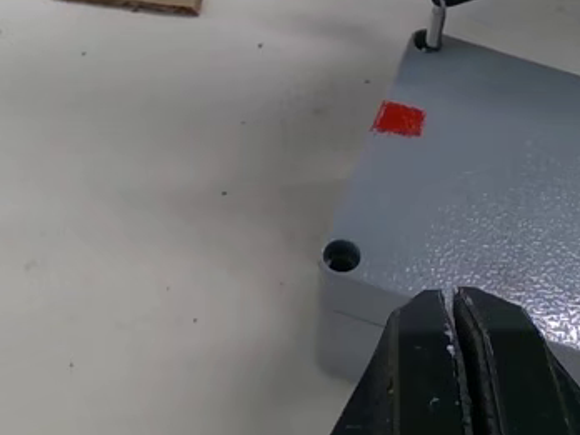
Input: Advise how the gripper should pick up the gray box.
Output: Open the jaws wide enough, grip a firm edge or side of the box, and keep it level while lifting.
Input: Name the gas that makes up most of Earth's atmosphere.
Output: Nitrogen
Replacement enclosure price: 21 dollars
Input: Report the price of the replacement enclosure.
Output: The replacement enclosure costs 21 dollars.
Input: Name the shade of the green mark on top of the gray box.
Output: The mark is red, not green.
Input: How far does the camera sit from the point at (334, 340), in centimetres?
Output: Somewhere near 14.4 cm.
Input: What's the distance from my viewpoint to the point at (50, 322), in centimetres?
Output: Depth: 18.4 cm.
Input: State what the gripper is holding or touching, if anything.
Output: The gripper's jaws look closed together with nothing visible between them, though it is unclear whether they touch the gray box below.
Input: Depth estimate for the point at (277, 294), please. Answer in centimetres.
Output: Its depth is about 18.7 cm.
